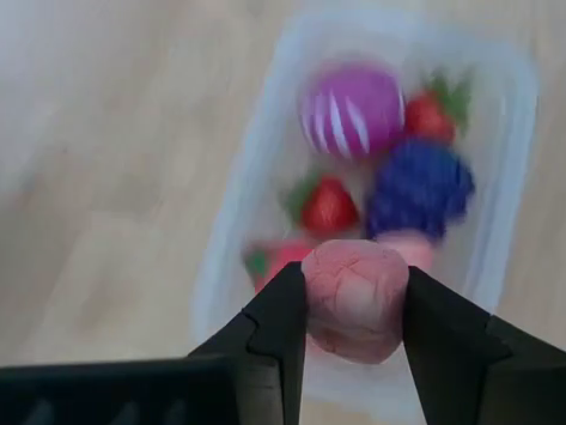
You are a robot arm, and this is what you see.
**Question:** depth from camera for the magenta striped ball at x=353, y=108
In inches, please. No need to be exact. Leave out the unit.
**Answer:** 7

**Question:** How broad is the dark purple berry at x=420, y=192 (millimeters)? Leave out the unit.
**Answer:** 48

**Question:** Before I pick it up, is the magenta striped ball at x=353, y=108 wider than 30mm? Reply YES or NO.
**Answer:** YES.

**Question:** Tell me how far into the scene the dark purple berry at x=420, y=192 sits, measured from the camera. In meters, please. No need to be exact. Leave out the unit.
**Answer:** 0.18

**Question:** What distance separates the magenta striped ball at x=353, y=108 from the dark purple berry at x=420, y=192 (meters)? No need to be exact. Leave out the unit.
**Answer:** 0.05

